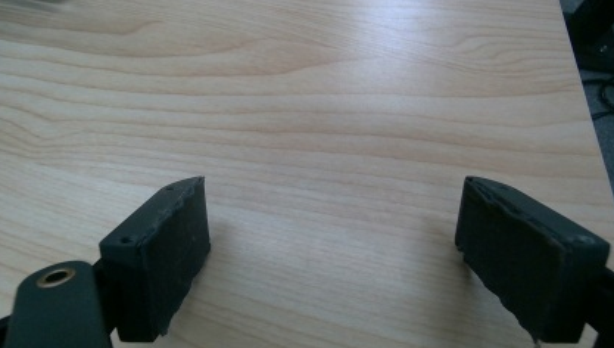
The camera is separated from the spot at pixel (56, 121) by thirteen centimetres.
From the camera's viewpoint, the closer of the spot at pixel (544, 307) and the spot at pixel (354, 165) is the spot at pixel (544, 307).
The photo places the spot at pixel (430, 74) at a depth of fourteen centimetres.
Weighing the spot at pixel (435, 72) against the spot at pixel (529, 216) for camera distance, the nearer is the spot at pixel (529, 216).
